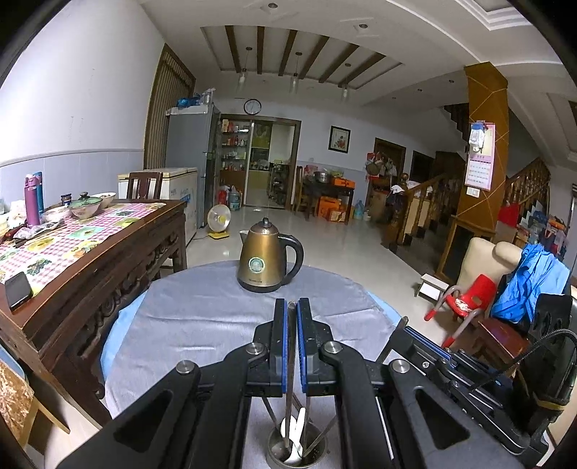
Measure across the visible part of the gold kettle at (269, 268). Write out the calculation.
Real size ~ 22.0 cm
Edge pixels: (268, 292), (272, 224)
Apparent size = sqrt((272 - 268)**2 + (292 - 224)**2) = 68 px
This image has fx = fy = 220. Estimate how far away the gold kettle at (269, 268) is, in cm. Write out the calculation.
Distance from the camera = focal length * real size / apparent size = 220 * 22.0 / 68 = 71.2 cm
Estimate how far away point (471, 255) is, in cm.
142.6
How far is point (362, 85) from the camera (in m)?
3.098
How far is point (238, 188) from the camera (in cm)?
467.5
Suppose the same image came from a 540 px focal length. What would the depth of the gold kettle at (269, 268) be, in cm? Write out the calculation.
Distance from the camera = focal length * real size / apparent size = 540 * 22.0 / 68 = 174.7 cm
